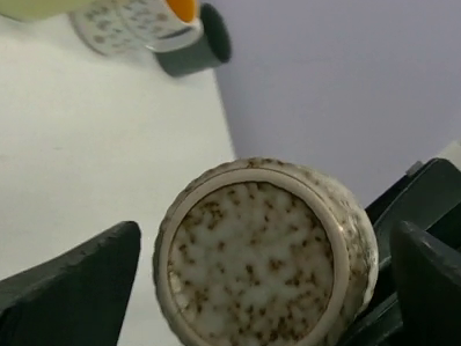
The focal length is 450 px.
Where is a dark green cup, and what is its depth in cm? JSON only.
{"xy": [210, 51], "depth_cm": 63.2}
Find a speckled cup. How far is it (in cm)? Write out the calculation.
Pixel: (266, 260)
Edge pixels: (179, 196), (343, 330)
Span in the image = √((343 − 179)² + (330 − 196)²) = 212 px
Real span ≈ 6.7 cm
Distance from the camera = focal length × real span / span in the image = 450 × 6.7 / 212 = 14.2 cm
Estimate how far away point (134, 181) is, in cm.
54.9
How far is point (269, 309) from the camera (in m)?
0.138
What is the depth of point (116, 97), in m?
0.551
